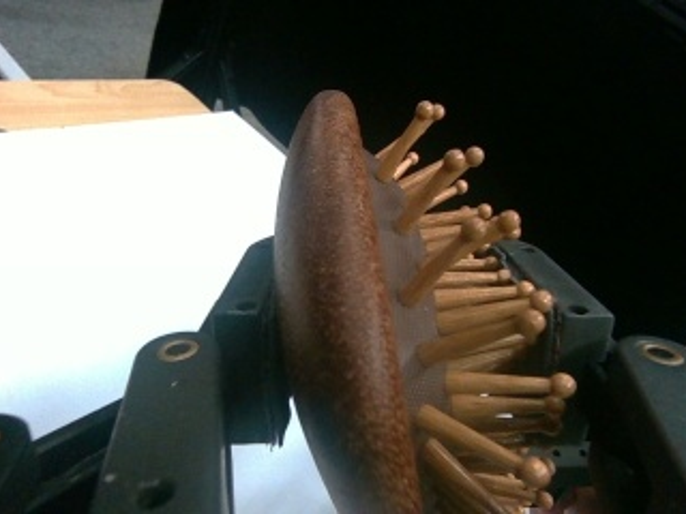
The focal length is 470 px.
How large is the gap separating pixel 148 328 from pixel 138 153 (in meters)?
0.188

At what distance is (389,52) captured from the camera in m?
1.116

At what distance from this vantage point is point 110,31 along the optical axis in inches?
69.85

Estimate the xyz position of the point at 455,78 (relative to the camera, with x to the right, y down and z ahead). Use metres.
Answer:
(0.253, -0.402, 1.042)

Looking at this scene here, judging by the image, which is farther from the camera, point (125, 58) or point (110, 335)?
point (125, 58)

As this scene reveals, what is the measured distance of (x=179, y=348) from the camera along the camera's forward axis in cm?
7.4

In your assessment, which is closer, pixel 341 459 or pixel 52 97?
pixel 341 459

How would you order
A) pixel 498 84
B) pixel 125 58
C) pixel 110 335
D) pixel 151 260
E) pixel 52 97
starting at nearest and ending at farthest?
pixel 110 335
pixel 151 260
pixel 52 97
pixel 498 84
pixel 125 58

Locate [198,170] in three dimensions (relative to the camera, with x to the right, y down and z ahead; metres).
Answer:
(-0.134, -0.080, 0.430)

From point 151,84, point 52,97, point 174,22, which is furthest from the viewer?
point 174,22

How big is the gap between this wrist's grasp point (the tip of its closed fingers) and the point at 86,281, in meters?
0.252

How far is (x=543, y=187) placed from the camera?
3.281ft

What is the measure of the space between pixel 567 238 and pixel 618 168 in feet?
0.577

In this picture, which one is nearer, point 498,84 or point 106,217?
point 106,217

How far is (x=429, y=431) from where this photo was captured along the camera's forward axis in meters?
0.072

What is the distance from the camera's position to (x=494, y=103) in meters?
1.008

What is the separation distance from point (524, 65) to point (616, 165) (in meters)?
0.278

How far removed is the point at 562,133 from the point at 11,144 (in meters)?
0.939

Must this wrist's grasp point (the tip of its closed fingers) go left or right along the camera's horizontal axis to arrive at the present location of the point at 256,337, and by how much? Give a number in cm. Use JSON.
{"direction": "left", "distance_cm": 2.5}

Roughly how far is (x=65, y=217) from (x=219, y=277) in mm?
112

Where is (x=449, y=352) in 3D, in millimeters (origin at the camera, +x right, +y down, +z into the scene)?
(18, 16, 79)

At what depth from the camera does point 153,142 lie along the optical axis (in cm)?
42.8

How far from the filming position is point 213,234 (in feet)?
1.246

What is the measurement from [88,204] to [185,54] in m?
1.167

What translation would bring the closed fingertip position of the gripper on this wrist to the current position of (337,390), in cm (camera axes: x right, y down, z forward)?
(-1.1, 1.0, -5.1)

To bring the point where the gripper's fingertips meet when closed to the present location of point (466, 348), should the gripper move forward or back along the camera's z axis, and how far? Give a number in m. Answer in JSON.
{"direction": "back", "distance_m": 0.034}

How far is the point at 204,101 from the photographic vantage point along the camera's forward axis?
4.678 feet
